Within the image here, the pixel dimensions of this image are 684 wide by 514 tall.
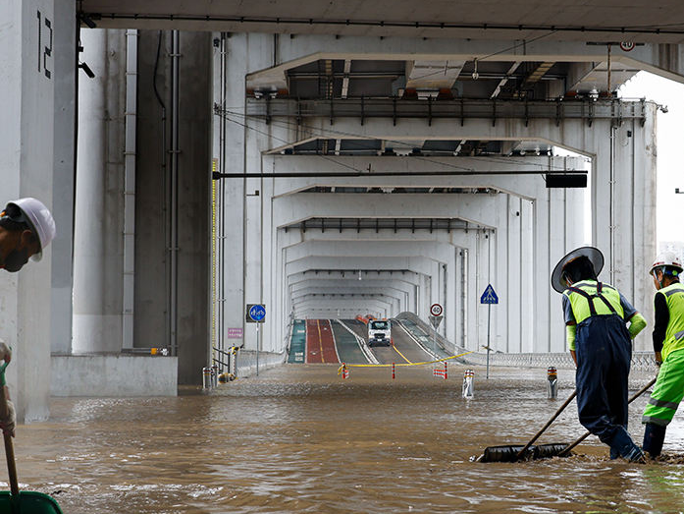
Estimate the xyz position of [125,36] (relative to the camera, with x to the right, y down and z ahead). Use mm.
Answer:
(-5204, -5301, 28623)

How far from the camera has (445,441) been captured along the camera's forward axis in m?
11.6

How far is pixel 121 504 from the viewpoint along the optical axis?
7.03m

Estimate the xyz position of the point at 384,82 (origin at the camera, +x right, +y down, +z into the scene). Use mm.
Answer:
(1680, -6938, 46317)

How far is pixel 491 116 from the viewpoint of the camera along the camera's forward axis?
150 feet

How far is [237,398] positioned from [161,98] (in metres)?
9.13

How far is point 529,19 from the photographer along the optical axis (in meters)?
21.3

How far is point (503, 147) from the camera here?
55.8 meters

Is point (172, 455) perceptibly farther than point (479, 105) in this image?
No

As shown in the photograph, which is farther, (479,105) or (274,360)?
(274,360)

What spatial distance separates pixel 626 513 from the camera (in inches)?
252

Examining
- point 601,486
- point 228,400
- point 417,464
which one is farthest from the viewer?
point 228,400

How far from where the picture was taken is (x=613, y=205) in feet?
163

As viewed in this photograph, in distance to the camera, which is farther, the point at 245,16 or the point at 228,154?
the point at 228,154

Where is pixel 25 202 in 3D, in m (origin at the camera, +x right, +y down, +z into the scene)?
(-1.57, -0.27, 5.97)

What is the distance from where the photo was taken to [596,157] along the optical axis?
48219 mm

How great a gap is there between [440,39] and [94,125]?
13306 mm

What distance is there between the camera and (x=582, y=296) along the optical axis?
9495 mm

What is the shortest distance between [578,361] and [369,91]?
128ft

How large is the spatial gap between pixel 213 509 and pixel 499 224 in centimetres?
6383

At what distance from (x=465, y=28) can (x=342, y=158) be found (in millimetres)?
31009

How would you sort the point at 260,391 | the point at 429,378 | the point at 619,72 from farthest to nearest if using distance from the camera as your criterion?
1. the point at 619,72
2. the point at 429,378
3. the point at 260,391

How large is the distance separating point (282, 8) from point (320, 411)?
304 inches
